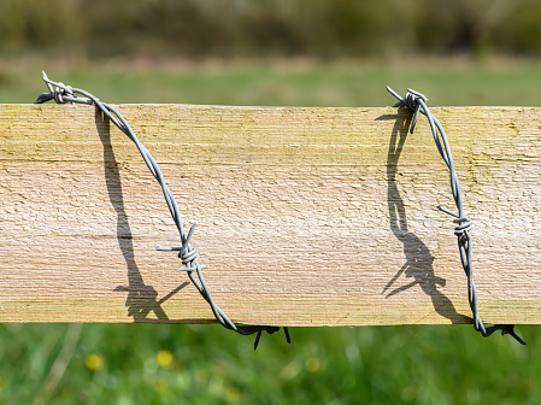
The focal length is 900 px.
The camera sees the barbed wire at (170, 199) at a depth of 483 mm.
